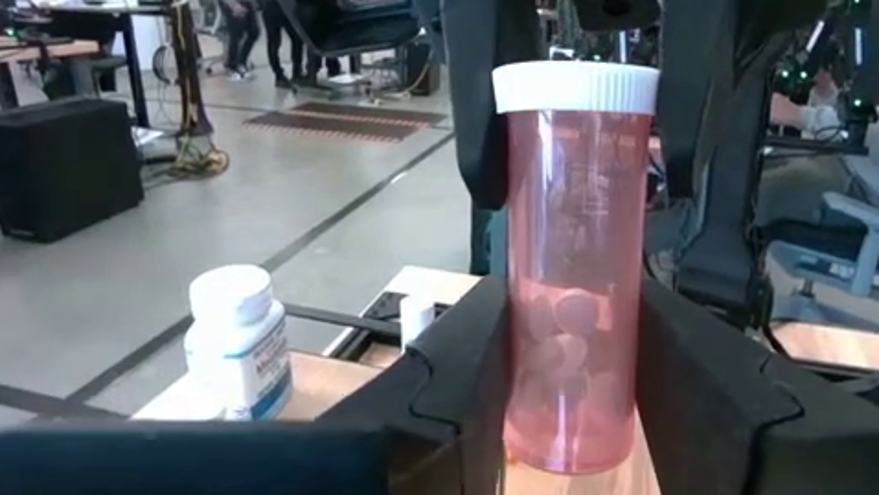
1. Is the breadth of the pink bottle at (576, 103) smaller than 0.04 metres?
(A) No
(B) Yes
B
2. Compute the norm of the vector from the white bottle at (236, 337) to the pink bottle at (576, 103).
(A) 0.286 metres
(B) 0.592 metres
A
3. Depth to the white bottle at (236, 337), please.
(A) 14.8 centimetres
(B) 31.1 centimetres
B
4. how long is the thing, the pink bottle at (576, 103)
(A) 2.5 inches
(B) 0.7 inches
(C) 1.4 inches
A
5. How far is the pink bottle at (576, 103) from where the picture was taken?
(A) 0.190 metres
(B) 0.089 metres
B
